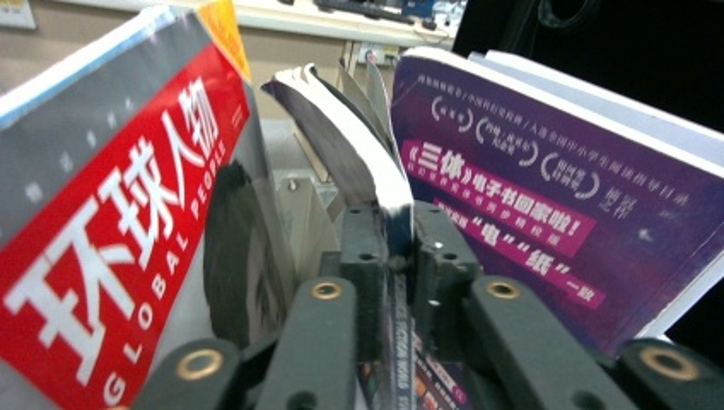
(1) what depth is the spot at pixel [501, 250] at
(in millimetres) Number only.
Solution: 224
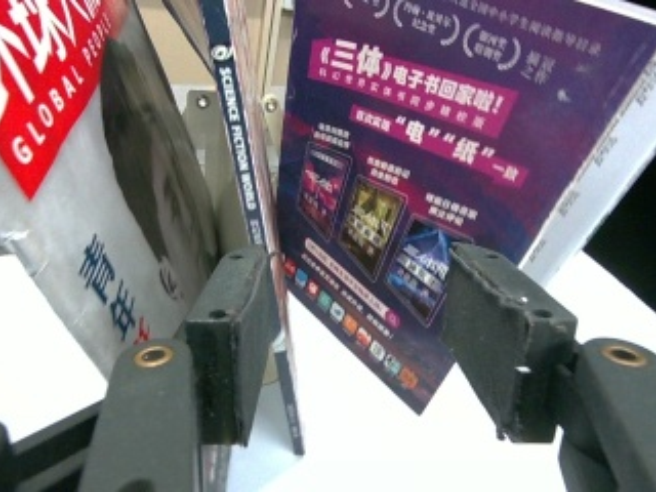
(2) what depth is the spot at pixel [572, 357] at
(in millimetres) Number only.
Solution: 73
